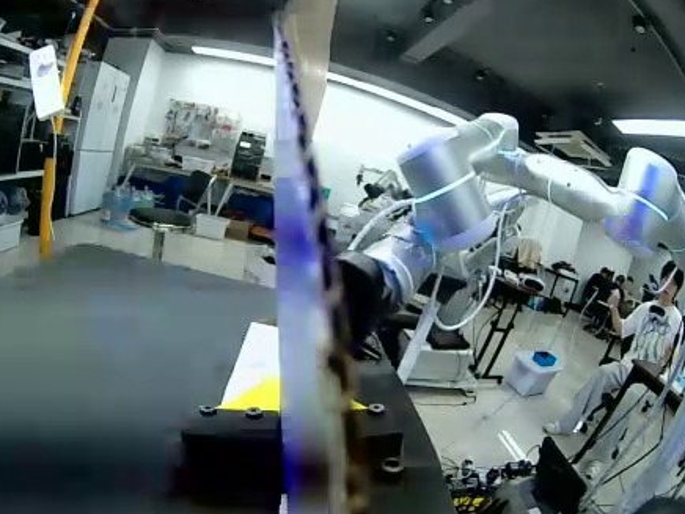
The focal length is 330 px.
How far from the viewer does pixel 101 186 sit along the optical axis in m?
3.416

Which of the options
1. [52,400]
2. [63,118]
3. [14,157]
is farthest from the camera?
[63,118]

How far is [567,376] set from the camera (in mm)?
2610

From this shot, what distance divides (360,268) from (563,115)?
568.6 centimetres

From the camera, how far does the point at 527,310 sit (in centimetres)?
495.7

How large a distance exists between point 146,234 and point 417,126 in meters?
4.126

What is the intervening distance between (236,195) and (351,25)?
9.415 ft

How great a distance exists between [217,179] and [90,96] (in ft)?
6.720

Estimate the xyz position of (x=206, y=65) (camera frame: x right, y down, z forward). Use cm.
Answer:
(-194.3, -292.3, 409.6)

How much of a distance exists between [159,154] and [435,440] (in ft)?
14.556

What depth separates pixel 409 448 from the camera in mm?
330

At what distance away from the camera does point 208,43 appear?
144.19 inches

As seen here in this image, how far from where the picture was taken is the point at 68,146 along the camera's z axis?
8.390 feet

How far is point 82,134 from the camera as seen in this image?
269.8cm

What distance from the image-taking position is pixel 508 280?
6.294 ft

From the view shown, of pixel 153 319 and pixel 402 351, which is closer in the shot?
pixel 153 319

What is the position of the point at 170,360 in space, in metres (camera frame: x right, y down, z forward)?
(-0.205, 0.128, 0.350)

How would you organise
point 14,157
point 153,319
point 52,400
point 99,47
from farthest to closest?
1. point 99,47
2. point 14,157
3. point 153,319
4. point 52,400

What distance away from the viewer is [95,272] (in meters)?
0.485

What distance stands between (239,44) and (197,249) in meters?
2.880

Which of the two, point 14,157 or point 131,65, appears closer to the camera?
point 14,157

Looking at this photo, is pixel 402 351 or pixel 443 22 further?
pixel 443 22

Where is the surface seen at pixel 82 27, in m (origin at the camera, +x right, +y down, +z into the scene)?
(-0.758, -0.723, 0.592)
